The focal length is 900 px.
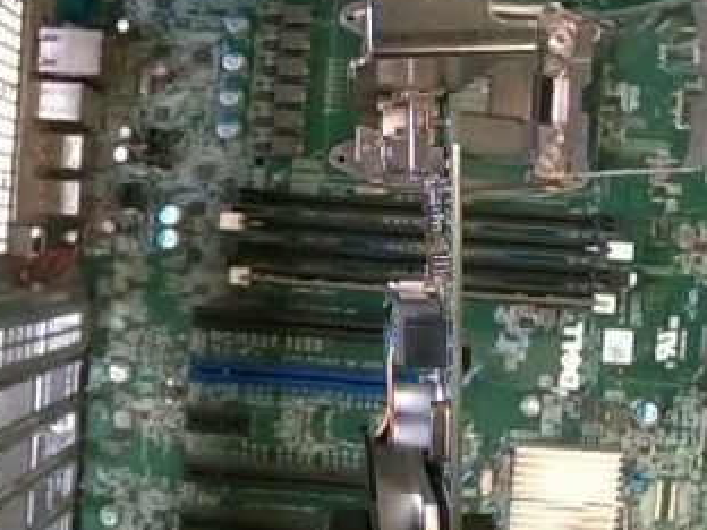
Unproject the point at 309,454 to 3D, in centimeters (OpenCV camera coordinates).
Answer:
(-1.8, 7.5, 35.5)

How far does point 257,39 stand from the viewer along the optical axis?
352 millimetres

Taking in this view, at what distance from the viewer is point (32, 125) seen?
1.073 ft

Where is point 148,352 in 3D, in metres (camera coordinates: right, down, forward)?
(-0.082, 0.035, 0.357)

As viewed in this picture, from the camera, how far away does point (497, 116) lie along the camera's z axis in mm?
348

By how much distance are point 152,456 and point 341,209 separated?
125 millimetres

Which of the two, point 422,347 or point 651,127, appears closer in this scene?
point 422,347

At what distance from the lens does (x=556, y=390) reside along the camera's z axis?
1.152 feet

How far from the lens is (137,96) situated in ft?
1.162

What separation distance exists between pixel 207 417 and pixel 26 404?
7.8 centimetres

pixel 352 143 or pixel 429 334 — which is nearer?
pixel 429 334

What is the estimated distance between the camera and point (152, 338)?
0.356 m

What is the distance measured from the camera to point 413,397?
0.496ft

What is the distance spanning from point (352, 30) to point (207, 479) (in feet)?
0.610

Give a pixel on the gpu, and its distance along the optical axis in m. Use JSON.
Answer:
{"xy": [418, 392], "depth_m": 0.151}

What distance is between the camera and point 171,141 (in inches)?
13.95

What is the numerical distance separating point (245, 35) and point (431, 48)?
0.763 ft

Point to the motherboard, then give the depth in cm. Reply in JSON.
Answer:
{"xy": [690, 302], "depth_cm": 34.9}

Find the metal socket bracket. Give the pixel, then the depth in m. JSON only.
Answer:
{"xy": [452, 19], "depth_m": 0.132}

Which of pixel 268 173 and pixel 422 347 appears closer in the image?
pixel 422 347
